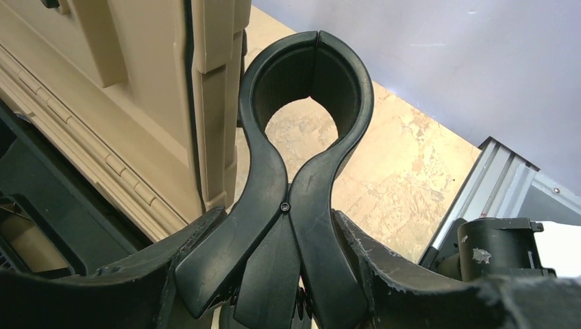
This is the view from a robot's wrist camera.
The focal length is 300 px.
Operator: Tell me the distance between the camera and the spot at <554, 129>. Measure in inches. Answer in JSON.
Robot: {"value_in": 19.0}
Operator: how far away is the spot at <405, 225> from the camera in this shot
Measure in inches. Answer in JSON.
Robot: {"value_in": 17.7}
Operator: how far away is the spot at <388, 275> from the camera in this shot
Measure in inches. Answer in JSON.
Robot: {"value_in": 2.8}
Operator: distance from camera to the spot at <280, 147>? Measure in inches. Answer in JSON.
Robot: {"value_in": 19.5}
